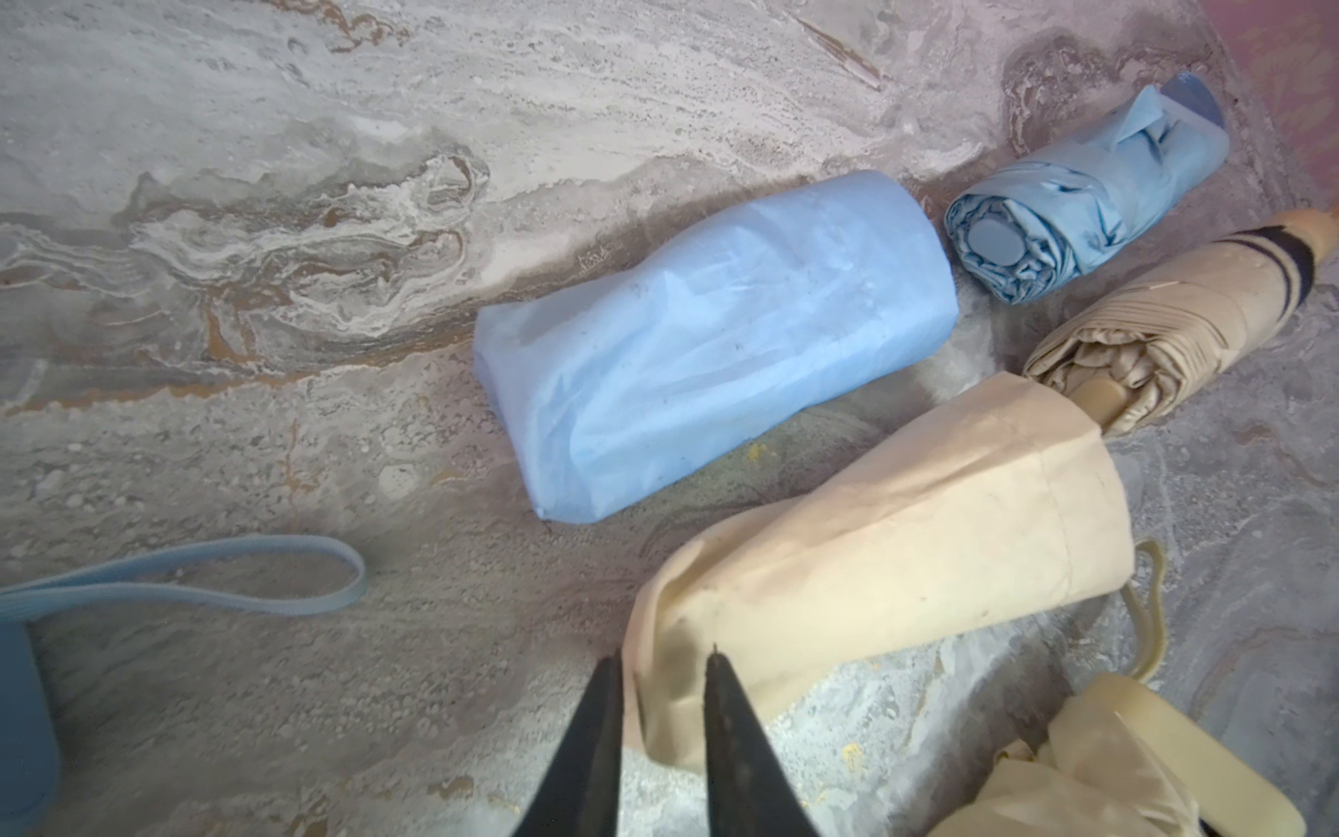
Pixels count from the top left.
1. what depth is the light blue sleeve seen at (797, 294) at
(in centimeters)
14.3 cm.
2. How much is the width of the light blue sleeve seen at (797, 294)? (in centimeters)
6.0 cm.
